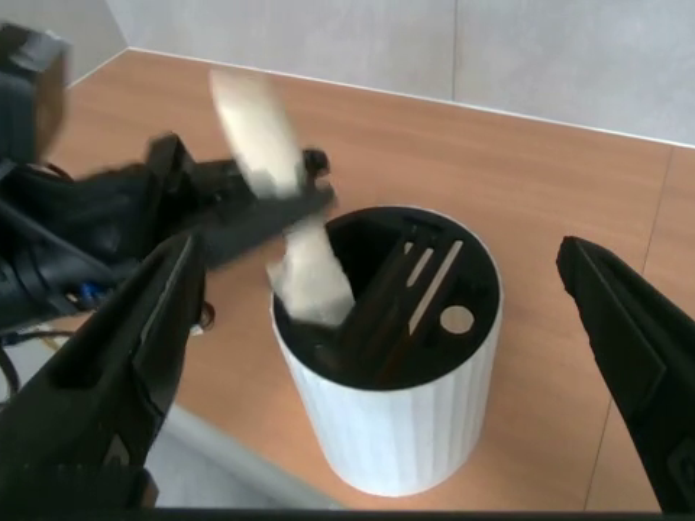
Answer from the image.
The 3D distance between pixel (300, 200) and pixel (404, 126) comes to 22 inches.
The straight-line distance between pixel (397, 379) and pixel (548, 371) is 10 inches.
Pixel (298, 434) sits 18 inches from the camera.
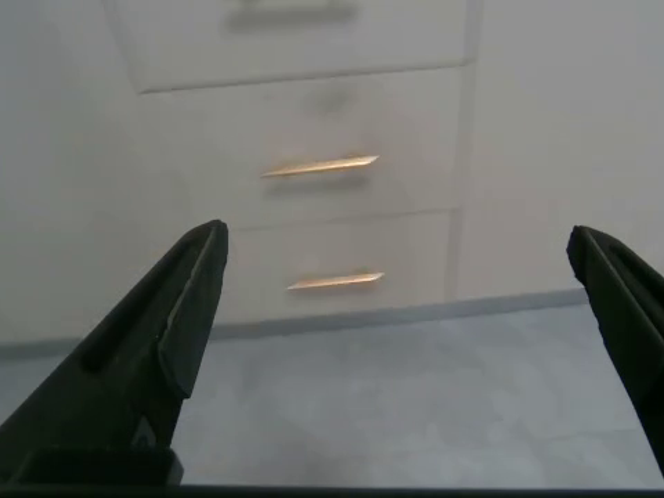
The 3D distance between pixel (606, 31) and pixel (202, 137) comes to 21 inches.
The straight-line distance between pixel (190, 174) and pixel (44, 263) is 13 inches.
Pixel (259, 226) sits 29 inches from the camera.
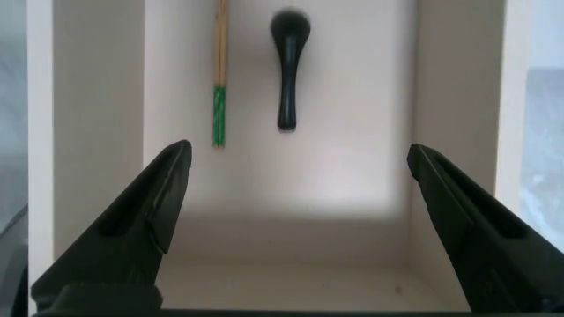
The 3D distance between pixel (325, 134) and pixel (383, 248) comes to 6 inches.
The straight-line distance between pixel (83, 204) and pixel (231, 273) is 7 inches.
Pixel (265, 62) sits 14 inches from the camera.
